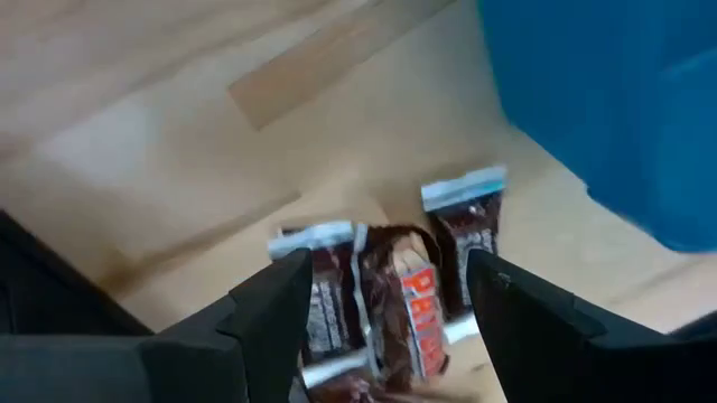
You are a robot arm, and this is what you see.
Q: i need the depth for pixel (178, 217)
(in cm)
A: About 12.9 cm
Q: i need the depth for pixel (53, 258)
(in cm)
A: About 12.6 cm
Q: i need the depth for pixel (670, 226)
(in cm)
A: About 7.3 cm
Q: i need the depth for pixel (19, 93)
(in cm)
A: About 10.3 cm
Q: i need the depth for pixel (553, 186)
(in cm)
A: About 14.7 cm
